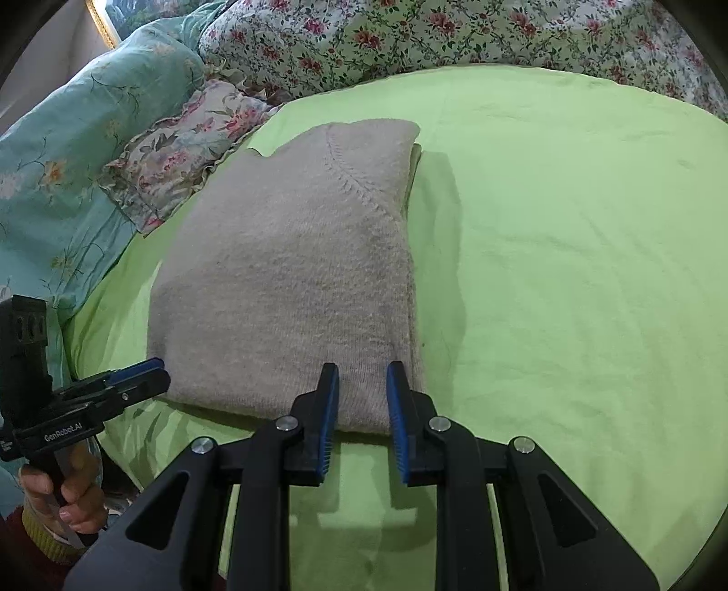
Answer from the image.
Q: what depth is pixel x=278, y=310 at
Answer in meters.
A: 0.148 m, roughly.
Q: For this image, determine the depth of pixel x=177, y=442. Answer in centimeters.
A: The depth is 15.5 cm.
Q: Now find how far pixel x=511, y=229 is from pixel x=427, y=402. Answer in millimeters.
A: Somewhere around 138 mm.
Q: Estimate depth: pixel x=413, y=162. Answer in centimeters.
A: Close to 23.1 cm.
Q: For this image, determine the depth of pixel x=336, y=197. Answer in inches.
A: Estimated at 6.4 in.
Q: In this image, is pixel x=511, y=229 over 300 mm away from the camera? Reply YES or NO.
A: NO.
